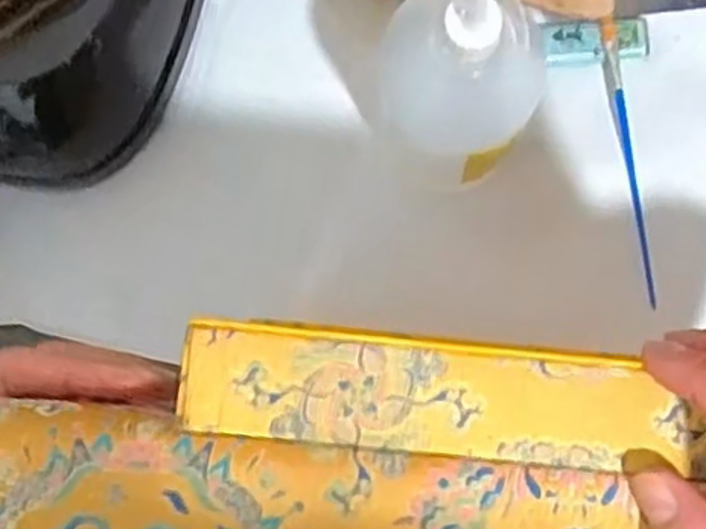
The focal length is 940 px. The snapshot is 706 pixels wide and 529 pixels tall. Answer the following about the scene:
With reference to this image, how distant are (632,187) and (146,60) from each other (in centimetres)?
28.0

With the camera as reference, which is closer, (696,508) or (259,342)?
(696,508)

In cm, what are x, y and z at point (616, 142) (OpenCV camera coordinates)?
(15.1, -7.0, 53.3)

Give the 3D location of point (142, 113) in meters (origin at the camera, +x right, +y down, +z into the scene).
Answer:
(-0.117, -0.084, 0.533)

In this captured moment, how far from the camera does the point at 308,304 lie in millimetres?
553

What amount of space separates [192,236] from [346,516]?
1.004 ft

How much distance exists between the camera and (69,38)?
0.468m

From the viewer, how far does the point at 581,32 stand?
535 millimetres

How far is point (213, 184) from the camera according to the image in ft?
1.805

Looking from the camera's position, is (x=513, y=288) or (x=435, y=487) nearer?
(x=435, y=487)

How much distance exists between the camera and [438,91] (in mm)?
410

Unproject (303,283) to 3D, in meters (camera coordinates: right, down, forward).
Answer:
(-0.029, 0.011, 0.553)

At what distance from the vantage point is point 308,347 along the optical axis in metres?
0.281

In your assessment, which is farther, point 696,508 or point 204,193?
point 204,193

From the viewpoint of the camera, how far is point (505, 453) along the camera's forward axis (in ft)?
0.901

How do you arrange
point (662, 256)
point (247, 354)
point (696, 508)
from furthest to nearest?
1. point (662, 256)
2. point (247, 354)
3. point (696, 508)

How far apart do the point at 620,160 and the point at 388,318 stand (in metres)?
0.162

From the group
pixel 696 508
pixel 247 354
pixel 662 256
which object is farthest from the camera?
pixel 662 256

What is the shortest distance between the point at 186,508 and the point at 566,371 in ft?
0.390

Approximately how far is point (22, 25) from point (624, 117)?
321mm

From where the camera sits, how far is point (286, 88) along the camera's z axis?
0.550 metres

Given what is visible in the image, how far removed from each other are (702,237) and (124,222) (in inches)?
12.96

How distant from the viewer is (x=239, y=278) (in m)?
0.552
